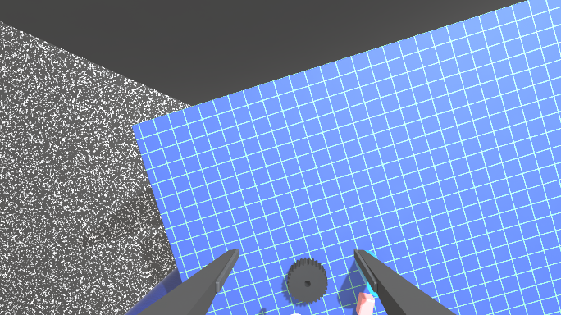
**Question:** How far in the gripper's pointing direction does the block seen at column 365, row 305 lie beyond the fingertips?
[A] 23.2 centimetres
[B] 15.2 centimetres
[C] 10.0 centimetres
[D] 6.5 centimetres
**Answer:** [B]

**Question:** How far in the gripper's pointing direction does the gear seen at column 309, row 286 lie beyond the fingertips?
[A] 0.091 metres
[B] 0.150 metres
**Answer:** [B]

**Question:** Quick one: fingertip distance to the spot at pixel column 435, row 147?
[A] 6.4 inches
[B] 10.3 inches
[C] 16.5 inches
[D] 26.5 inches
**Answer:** [B]

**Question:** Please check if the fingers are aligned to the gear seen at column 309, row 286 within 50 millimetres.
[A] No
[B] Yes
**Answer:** [A]

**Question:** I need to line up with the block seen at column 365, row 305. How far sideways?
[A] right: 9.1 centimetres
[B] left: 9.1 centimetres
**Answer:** [A]

